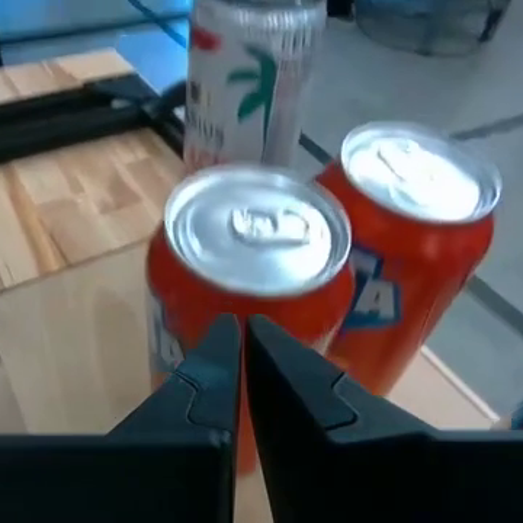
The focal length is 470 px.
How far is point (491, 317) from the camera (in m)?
1.433
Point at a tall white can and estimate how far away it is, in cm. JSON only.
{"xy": [256, 38], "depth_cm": 17.9}
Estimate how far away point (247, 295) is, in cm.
12.1
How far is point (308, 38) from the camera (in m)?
0.186
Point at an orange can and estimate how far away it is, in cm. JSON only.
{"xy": [249, 246], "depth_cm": 13.2}
